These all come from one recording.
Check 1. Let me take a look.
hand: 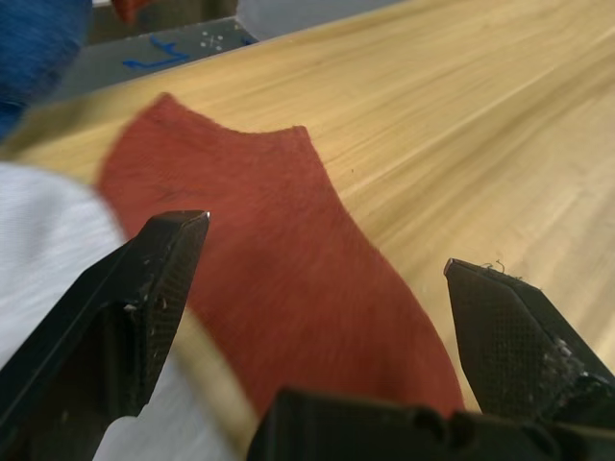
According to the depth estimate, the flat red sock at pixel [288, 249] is 17.3 centimetres from the camera.
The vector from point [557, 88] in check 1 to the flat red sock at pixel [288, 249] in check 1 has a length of 22.3 centimetres.
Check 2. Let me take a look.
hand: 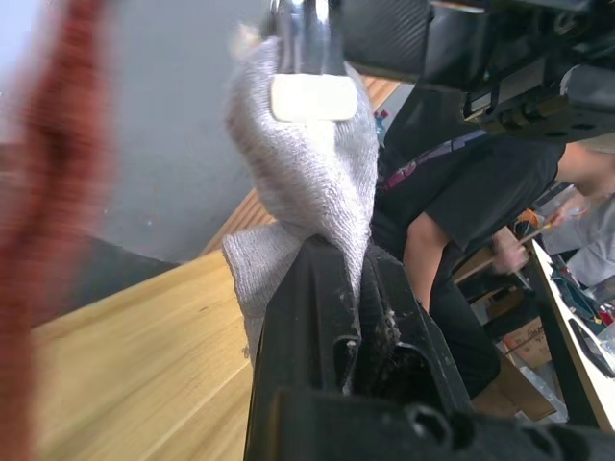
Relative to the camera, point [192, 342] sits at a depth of 29.5 centimetres.
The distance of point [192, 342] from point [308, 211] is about 24.4 centimetres.
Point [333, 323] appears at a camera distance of 6.2 centimetres.
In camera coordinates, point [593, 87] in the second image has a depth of 10.1 centimetres.
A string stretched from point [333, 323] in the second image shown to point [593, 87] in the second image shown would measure 9.9 centimetres.
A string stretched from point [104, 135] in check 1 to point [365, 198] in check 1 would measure 13.0 centimetres.
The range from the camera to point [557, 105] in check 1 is 24.4 centimetres.
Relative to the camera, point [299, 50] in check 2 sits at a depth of 9.2 centimetres.
